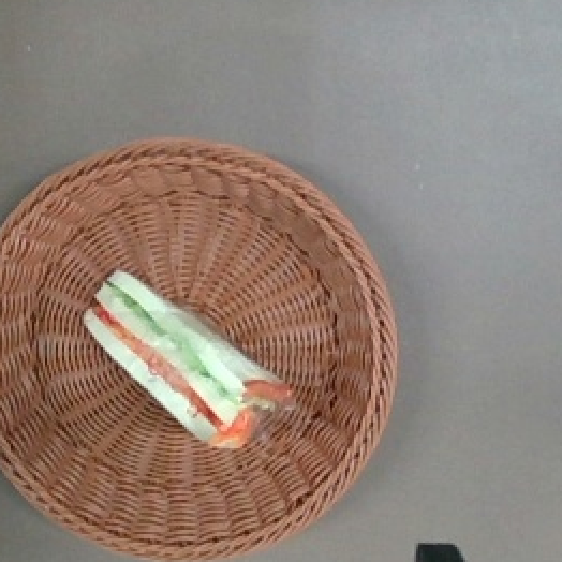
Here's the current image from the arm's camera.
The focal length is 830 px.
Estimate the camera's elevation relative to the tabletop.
About 23.6 inches
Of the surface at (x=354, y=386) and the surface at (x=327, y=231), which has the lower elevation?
The surface at (x=354, y=386)
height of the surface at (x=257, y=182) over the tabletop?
About 2.1 inches
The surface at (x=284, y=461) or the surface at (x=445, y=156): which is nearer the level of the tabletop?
The surface at (x=445, y=156)
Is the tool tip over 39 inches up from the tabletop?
No
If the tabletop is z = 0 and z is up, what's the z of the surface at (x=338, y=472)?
About 2.0 inches
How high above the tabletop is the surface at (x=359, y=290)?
About 2.2 inches
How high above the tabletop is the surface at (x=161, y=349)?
About 3.4 inches
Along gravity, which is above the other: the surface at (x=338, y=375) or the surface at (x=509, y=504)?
The surface at (x=338, y=375)
